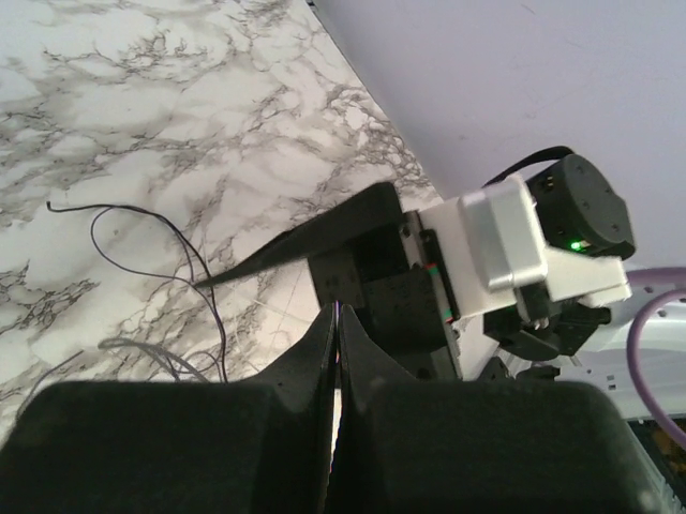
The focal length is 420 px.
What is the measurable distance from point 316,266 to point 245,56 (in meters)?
0.48

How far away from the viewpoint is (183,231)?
18.17 inches

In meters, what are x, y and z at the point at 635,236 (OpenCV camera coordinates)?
(0.477, -0.036, 0.678)

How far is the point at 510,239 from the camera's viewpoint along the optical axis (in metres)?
0.17

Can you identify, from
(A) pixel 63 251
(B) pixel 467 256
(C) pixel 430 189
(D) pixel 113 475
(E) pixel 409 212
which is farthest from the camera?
(C) pixel 430 189

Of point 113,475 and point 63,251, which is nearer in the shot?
point 113,475

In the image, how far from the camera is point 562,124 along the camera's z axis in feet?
2.21

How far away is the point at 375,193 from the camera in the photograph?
0.680 ft

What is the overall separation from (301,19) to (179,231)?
0.48 meters

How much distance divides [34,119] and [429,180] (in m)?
0.58

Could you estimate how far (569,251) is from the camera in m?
0.22

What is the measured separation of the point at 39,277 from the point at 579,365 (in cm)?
56.1

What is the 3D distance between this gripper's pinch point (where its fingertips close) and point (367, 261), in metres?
0.10

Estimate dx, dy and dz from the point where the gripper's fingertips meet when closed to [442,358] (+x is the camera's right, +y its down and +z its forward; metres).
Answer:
(0.053, 0.029, 0.048)

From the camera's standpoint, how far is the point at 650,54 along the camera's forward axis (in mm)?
570

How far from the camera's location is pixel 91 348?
0.37 metres

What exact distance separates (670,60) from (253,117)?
57.0 centimetres

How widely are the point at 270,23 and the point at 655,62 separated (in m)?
0.57

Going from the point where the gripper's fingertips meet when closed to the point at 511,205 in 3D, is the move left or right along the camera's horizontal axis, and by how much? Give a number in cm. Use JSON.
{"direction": "right", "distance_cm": 7.3}

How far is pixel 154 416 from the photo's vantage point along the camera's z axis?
3.2 centimetres

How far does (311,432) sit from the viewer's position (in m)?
0.05

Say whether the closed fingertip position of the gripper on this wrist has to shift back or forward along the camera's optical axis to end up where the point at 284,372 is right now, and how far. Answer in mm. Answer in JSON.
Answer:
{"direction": "back", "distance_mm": 64}

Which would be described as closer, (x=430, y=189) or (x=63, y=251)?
(x=63, y=251)

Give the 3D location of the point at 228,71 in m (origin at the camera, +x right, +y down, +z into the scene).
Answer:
(-0.160, -0.263, 0.586)

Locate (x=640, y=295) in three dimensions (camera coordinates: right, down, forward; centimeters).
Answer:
(21.7, 2.7, 30.4)

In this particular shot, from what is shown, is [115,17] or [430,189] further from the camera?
[430,189]

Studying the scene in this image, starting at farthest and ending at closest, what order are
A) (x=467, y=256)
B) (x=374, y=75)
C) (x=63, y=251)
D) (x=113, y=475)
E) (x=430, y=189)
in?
1. (x=374, y=75)
2. (x=430, y=189)
3. (x=63, y=251)
4. (x=467, y=256)
5. (x=113, y=475)
